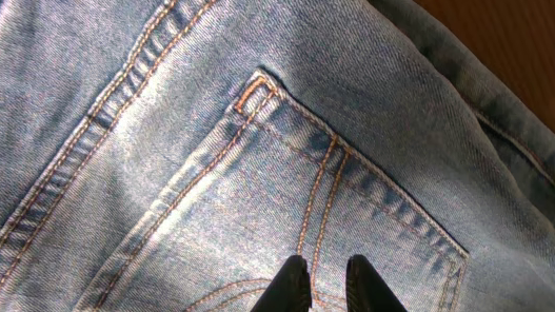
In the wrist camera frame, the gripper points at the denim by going up.
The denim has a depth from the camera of 0.104 metres.
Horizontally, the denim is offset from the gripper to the left.
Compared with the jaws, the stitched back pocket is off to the left.
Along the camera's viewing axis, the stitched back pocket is 0.118 metres out.
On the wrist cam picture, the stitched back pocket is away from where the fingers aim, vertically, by 0.007 metres up.
